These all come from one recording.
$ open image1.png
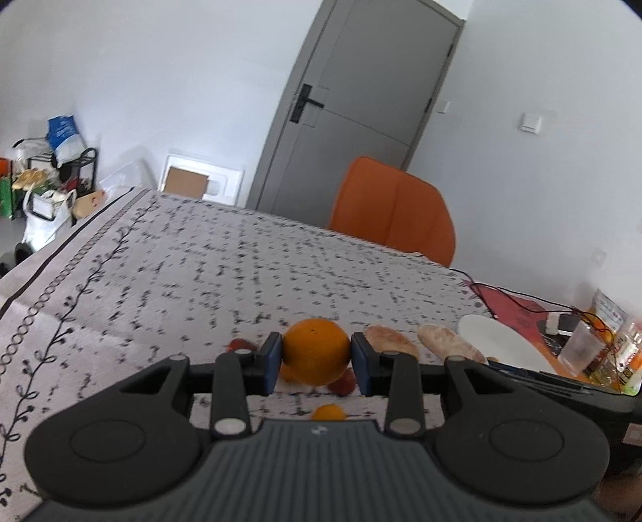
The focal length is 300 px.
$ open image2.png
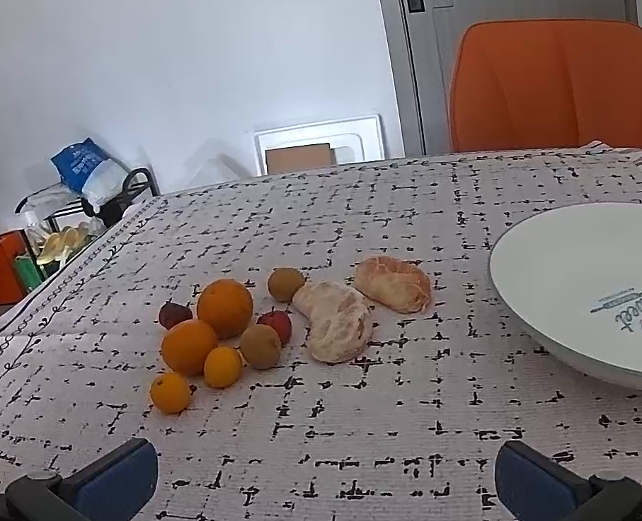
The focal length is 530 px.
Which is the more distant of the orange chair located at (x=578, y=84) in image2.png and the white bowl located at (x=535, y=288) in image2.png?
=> The orange chair
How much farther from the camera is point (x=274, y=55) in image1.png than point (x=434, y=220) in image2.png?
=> 84.1 cm
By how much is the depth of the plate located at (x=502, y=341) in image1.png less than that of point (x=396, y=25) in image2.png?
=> 127.7 cm
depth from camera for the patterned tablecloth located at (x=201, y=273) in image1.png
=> 30.6 cm
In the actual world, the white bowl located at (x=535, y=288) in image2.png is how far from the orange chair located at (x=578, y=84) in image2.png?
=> 67.1 cm
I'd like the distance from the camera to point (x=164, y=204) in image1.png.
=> 42.6 cm
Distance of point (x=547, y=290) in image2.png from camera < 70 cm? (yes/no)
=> Yes
